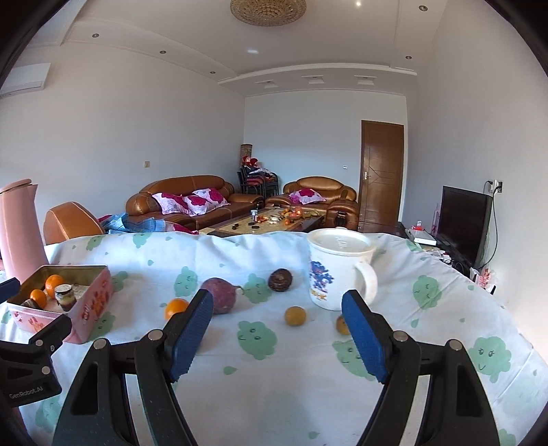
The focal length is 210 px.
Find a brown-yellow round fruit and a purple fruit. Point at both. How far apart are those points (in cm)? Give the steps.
Brown-yellow round fruit: at (295, 315), depth: about 24.8 cm
Purple fruit: at (223, 291), depth: about 25.2 cm
Gap across the image: about 9.4 cm
Depth gap = 25.2 - 24.8 = 0.4 cm
Distance = sqrt(gap across the image^2 + depth gap^2) = sqrt(9.4^2 + 0.4^2) = 9.4 cm
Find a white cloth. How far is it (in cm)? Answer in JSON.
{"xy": [297, 395], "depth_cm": 15.1}
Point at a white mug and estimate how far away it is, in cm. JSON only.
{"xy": [341, 254], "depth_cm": 24.5}
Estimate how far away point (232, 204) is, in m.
3.194
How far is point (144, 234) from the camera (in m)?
0.374
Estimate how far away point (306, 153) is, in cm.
410.9
